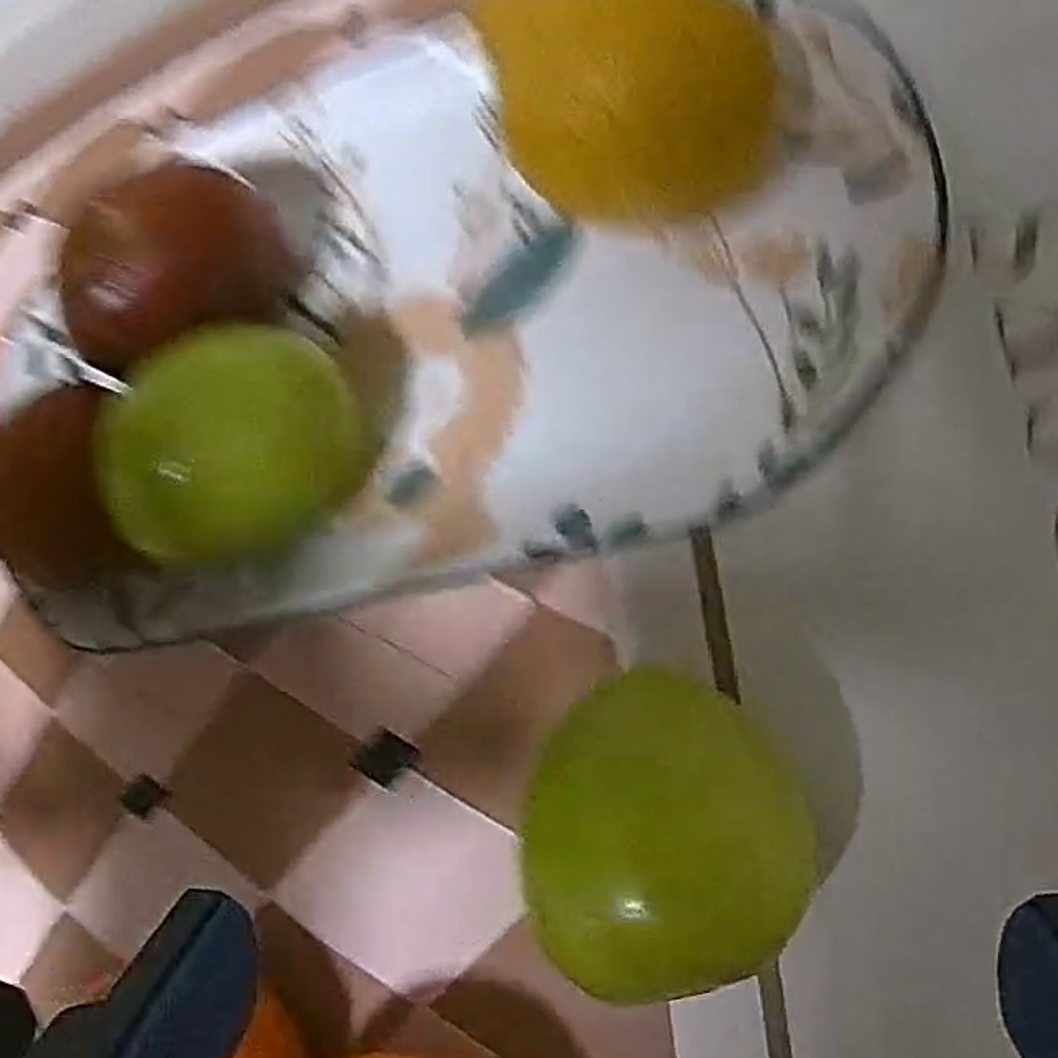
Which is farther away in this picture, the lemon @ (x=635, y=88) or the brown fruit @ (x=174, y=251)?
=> Probably the brown fruit.
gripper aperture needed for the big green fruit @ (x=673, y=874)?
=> roughly 0.051 meters
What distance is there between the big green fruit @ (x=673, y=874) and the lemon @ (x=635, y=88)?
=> Close to 0.145 meters.
